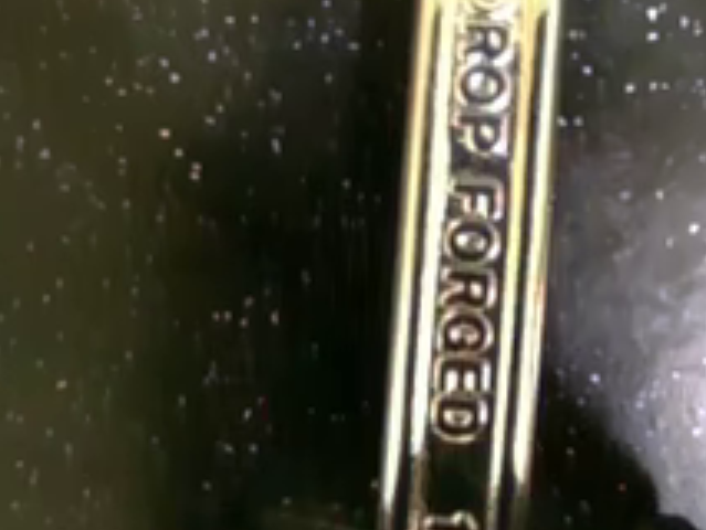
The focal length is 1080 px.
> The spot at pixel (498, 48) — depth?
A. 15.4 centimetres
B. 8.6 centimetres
B.
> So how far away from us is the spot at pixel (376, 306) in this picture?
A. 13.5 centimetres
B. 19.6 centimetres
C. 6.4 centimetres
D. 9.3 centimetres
D.
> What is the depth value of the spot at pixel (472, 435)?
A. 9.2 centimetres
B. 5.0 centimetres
A.
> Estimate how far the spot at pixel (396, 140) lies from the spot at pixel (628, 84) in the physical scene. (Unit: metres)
0.020 metres
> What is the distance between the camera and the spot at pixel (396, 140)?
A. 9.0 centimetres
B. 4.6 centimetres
A.
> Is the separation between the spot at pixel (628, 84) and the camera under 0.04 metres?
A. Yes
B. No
B.
